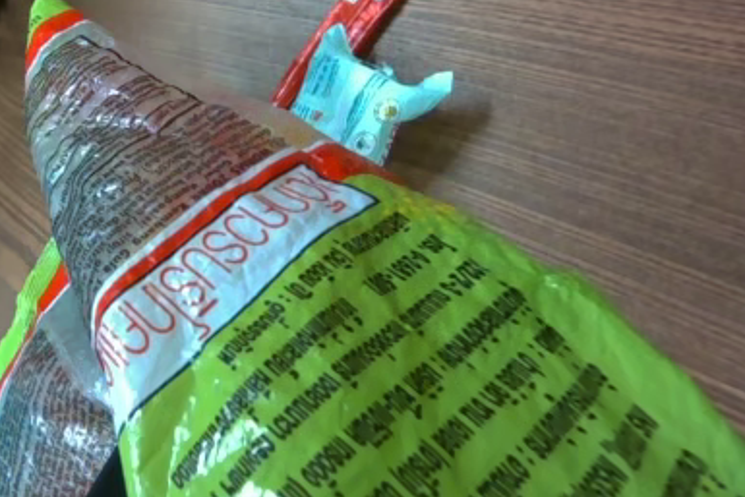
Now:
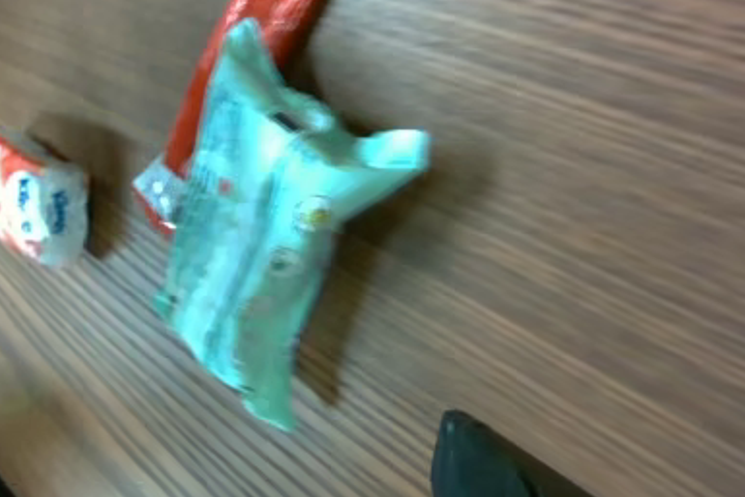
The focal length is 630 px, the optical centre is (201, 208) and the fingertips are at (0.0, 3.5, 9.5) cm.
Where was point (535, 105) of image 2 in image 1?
[513, 71]
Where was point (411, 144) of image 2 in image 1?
[447, 78]
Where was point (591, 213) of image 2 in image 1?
[546, 126]
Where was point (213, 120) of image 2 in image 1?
[315, 74]
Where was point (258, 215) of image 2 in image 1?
[347, 120]
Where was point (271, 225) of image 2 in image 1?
[357, 122]
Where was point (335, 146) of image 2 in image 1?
[399, 80]
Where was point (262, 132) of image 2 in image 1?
[353, 72]
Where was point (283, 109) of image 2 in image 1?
[364, 63]
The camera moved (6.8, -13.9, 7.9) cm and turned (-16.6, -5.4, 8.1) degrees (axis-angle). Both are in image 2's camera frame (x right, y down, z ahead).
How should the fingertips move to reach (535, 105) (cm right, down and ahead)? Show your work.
Match in image 1: (513, 71)
Lens distortion: small
Corrected for the turn = (513, 71) rotated by (16.6, 5.4, -8.1) degrees = (597, -212)
Disparity in y = -212 - 105 = -317 px
Pixels from centre = -212 - 208 = -420 px
Depth = (focal length * move down - pixels from centre * move ahead) / disparity = (630 * (-13.9) - (-420) * 7.9) / (-317) = (-8757 - (-3318)) / (-317) = -5439 / (-317) = 17.2 cm
Right of the camera = (x - centre x) * depth / focal length = (535 - 201) * 17.2 / 630 = 9.1 cm
Down from the camera = (y - centre y) * depth / focal length = (105 - 208) * 17.2 / 630 = -2.8 cm
From the fingertips = (right, down, depth) - fingertips = (9.1, -2.8, 17.2) - (0.0, 3.5, 9.5) = (9.1, -6.3, 7.7) cm
Between the fingers? no
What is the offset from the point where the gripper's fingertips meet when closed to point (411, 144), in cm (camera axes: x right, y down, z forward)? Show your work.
Match in image 1: (447, 78)
Lens distortion: small
Corrected for the turn = (447, 78) rotated by (16.6, 5.4, -8.1) degrees = (516, -188)
Disparity in y = -188 - 144 = -332 px
Pixels from centre = -188 - 208 = -396 px
Depth = (focal length * move down - pixels from centre * move ahead) / disparity = (630 * (-13.9) - (-396) * 7.9) / (-332) = (-8757 - (-3128.4)) / (-332) = -5628.6 / (-332) = 17.0 cm
Right of the camera = (x - centre x) * depth / focal length = (411 - 201) * 17.0 / 630 = 5.7 cm
Down from the camera = (y - centre y) * depth / focal length = (144 - 208) * 17.0 / 630 = -1.7 cm
From the fingertips = (right, down, depth) - fingertips = (5.7, -1.7, 17.0) - (0.0, 3.5, 9.5) = (5.7, -5.2, 7.5) cm
Between the fingers? no
